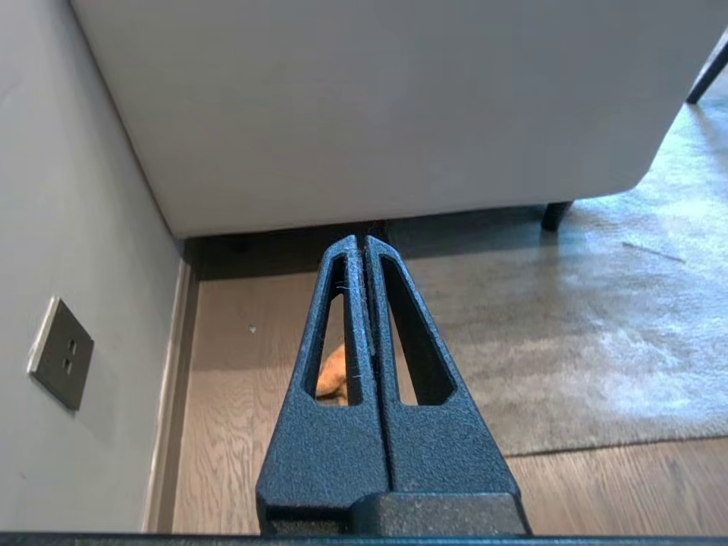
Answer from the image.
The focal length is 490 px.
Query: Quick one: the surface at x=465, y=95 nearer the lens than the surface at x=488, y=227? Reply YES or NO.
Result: YES
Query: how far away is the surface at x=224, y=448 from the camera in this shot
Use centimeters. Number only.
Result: 76.1
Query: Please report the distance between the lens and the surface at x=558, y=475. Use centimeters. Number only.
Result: 75.2
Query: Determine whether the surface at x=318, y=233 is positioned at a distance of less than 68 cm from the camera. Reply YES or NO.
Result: NO
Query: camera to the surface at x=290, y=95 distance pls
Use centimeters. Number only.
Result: 67.3
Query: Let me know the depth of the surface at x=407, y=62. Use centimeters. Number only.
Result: 66.6
